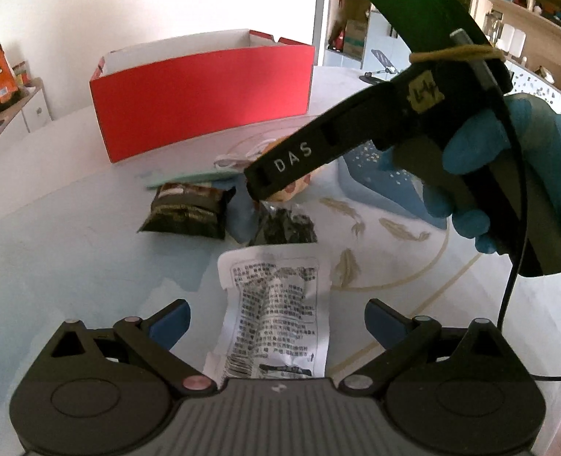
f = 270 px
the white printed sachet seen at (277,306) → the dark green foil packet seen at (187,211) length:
94 mm.
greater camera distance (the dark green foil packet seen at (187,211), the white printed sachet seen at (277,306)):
The dark green foil packet.
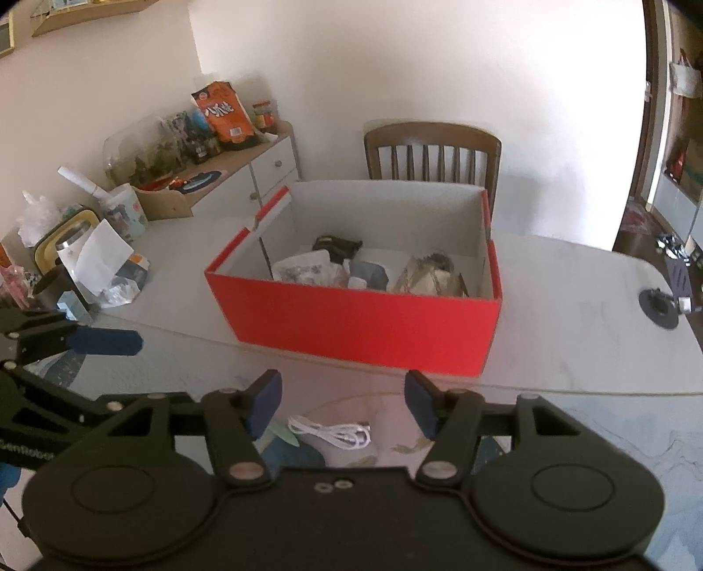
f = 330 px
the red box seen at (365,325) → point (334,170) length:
1014 mm.
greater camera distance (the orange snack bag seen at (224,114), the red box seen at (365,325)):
The orange snack bag.
